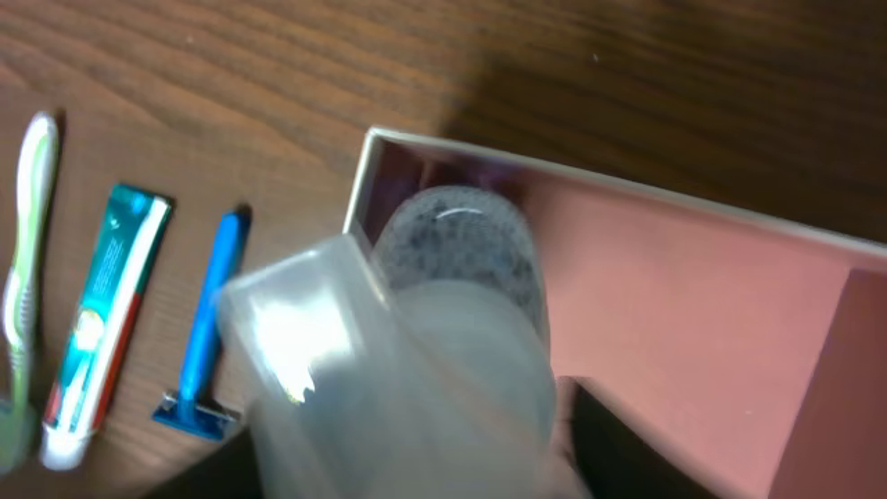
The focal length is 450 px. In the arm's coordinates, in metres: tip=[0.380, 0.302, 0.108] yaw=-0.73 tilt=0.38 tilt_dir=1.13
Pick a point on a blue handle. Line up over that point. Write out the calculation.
Blue handle: pixel (198, 365)
Going straight down, the gripper lands at: (469, 307)
Gap right in the picture ≈ -0.131 m
Gap up in the picture ≈ -0.031 m
Picture right, in the arm's axes = (cos(yaw), sin(yaw)) = (cos(-0.73), sin(-0.73)) = (0.745, -0.667)
Picture up, in the arm's axes = (-sin(yaw), cos(yaw)) = (0.667, 0.745)
Move = gap right × picture right + gap up × picture up = -0.131 × (0.745, -0.667) + (-0.031) × (0.667, 0.745) = (-0.118, 0.064) m
New position = tip + move = (0.380, 0.302) + (-0.118, 0.064) = (0.262, 0.366) m
Distance to move = √((-0.118)² + 0.064²) = 0.134 m
Lined up to begin with (within 0.02 m)? 0.134 ≥ 0.02, so no
